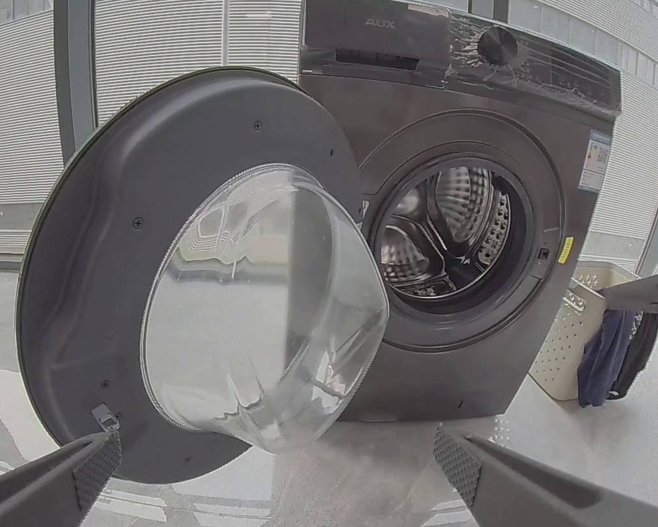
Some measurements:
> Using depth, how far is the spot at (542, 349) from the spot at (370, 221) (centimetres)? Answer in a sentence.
The vector from the spot at (542, 349) to the spot at (370, 221) has a length of 77.3 cm.
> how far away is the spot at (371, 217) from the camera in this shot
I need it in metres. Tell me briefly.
The spot at (371, 217) is at a depth of 0.549 m.
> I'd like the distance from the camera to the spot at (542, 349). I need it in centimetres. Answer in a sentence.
The estimated depth of the spot at (542, 349) from the camera is 93.6 cm.
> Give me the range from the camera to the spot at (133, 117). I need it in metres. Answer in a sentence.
Looking through the camera, the spot at (133, 117) is about 0.178 m away.
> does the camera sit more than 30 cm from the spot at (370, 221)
yes
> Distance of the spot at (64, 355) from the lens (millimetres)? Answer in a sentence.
In camera coordinates, the spot at (64, 355) has a depth of 172 mm.
